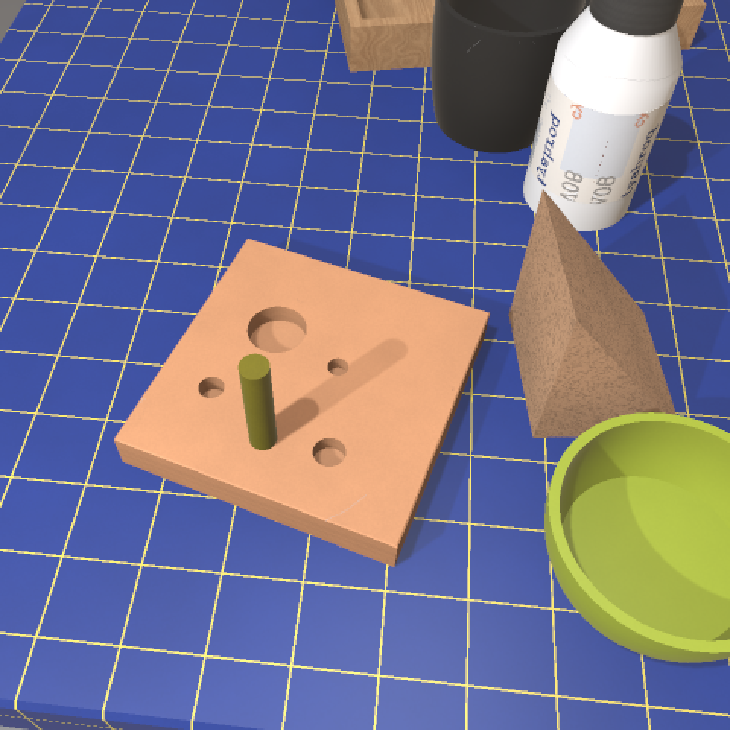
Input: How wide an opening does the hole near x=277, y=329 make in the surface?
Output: 2.1 centimetres
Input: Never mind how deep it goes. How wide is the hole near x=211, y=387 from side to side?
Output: 0.9 centimetres
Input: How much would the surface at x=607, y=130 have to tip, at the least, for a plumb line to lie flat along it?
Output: 0 deg
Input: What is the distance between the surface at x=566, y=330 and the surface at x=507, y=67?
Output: 13.9 centimetres
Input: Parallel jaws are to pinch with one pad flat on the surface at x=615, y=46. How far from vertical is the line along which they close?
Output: 64 deg
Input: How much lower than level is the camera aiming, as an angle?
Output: 54 deg
